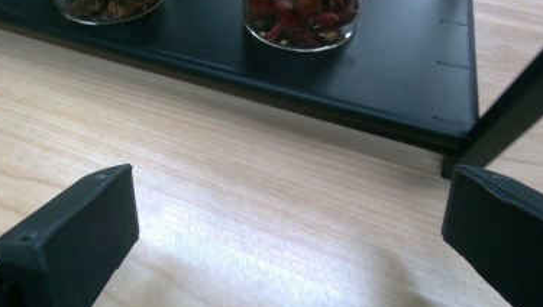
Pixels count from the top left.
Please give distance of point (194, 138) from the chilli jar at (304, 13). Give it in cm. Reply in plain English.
As the crow flies, point (194, 138) to the chilli jar at (304, 13) is 7.6 centimetres.
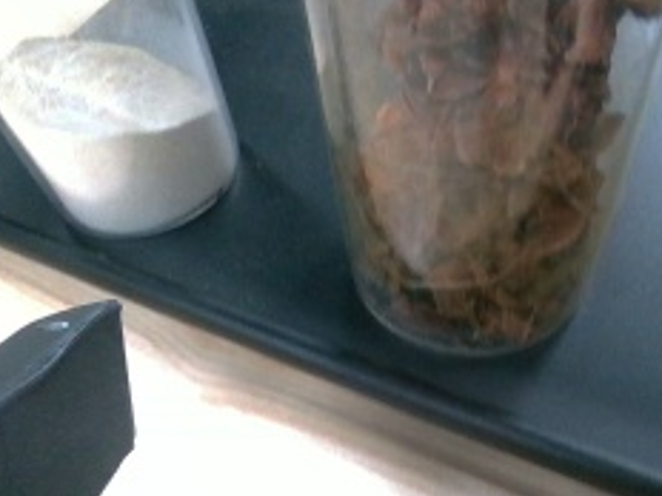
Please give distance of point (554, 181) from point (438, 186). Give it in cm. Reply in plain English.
As the crow flies, point (554, 181) to point (438, 186) is 2.2 centimetres.
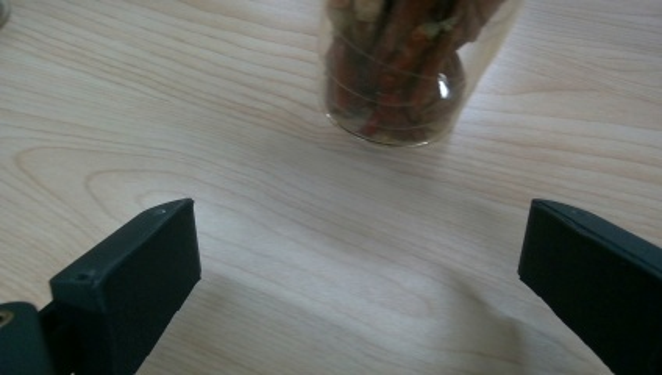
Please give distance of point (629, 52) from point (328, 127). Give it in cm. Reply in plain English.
As the crow flies, point (629, 52) to point (328, 127) is 18.0 centimetres.
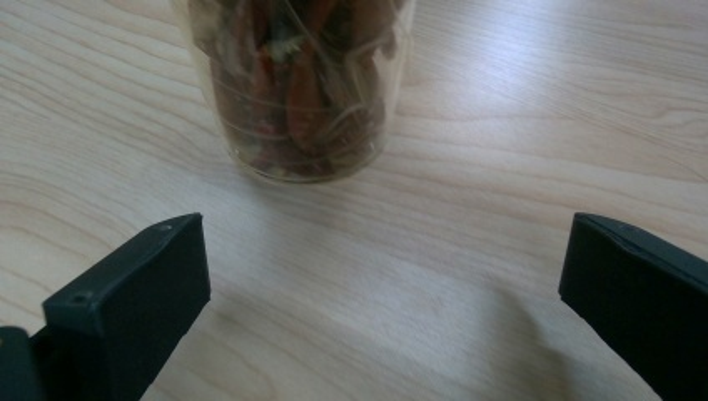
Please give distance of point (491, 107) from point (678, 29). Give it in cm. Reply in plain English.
As the crow flies, point (491, 107) to point (678, 29) is 12.6 centimetres.
